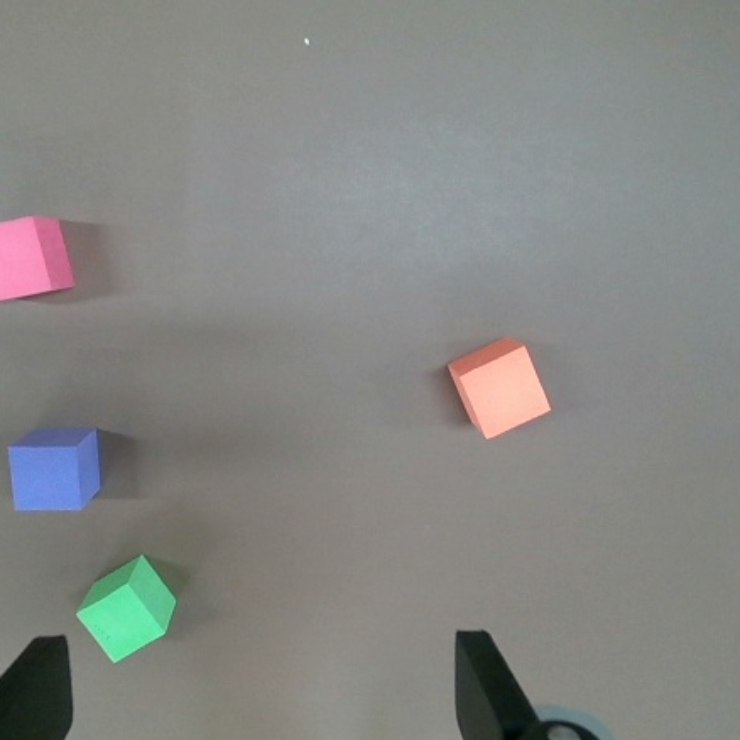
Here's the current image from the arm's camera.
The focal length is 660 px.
On a slide of this picture viewed from its reverse side, which way from the orange cube at (x=499, y=387) is the green cube at (x=127, y=610), left or right? Right
Would cropping away the right half of this picture keep the orange cube at (x=499, y=387) in view? No
Would pulling the green cube at (x=127, y=610) to the left bring it closer to the centre of the photo? No
If this photo were rotated 90 degrees counterclockwise, would the purple cube at (x=54, y=468) end up nearer the top or bottom? Bottom
